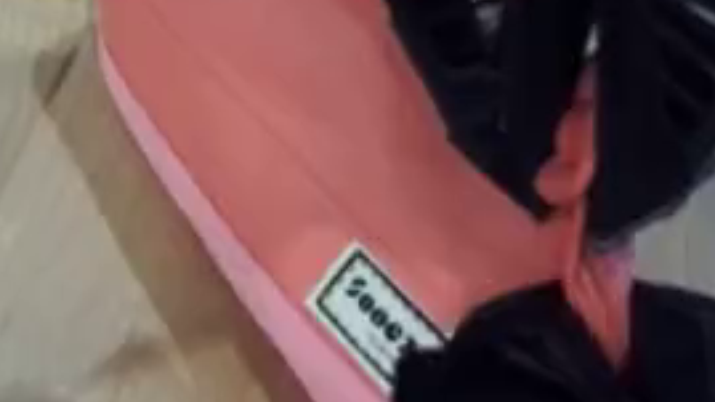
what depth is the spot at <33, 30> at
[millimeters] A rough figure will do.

331 mm

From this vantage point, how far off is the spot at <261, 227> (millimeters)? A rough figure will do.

252 mm

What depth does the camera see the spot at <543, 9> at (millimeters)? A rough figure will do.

166 mm

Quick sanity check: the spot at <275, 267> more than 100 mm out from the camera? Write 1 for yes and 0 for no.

1

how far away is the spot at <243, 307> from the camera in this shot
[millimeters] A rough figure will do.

281 mm

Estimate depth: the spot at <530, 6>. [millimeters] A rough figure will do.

166 mm

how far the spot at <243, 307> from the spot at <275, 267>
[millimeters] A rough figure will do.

38 mm

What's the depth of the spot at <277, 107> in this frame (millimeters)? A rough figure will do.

247 mm

